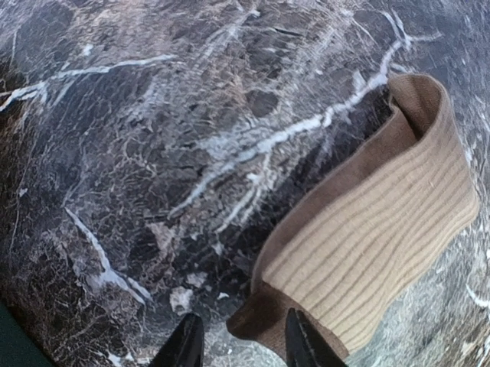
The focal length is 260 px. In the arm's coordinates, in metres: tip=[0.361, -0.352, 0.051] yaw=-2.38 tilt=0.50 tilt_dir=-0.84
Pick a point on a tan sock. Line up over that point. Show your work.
Tan sock: pixel (370, 229)
Where the gripper would land: (243, 309)
Error right in the image ≈ 0.057 m
Error up in the image ≈ 0.032 m
Image right, in the arm's axes = (cos(yaw), sin(yaw)) = (cos(-2.38), sin(-2.38)) = (-0.724, -0.690)
Image up, in the arm's axes = (-sin(yaw), cos(yaw)) = (0.690, -0.724)
Move = error right · image right + error up · image up = 0.057 · (-0.724, -0.690) + 0.032 · (0.690, -0.724) = (-0.019, -0.062) m
Goal = tip + move = (0.361, -0.352) + (-0.019, -0.062) = (0.342, -0.414) m
Distance to move = √((-0.019)² + (-0.062)²) = 0.065 m
Lined up already (within 0.02 m)? 0.065 ≥ 0.02, so no
